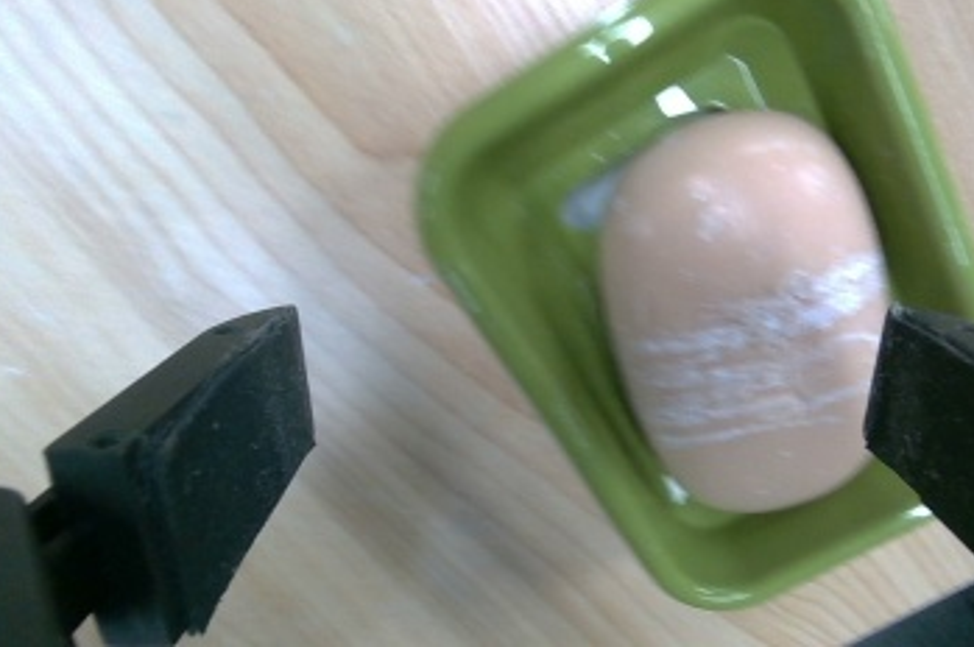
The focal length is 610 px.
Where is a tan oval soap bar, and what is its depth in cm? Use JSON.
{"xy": [746, 280], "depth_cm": 12.1}
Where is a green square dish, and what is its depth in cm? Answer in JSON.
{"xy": [727, 43], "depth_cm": 12.7}
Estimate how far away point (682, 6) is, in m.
0.104
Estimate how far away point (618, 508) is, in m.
0.142
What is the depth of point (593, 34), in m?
0.105
